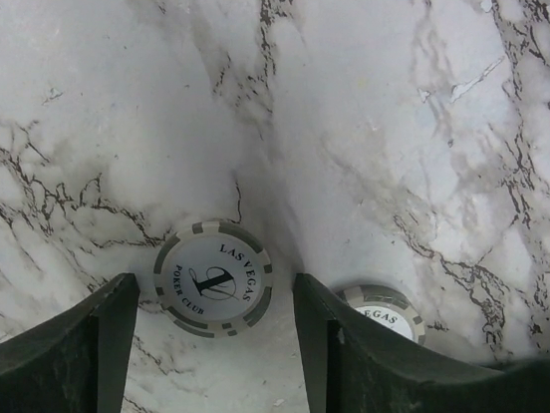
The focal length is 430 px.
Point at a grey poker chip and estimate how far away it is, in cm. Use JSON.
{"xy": [213, 261], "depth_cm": 14.8}
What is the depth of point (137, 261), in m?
0.150
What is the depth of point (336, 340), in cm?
8.8
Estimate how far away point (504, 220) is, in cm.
14.1
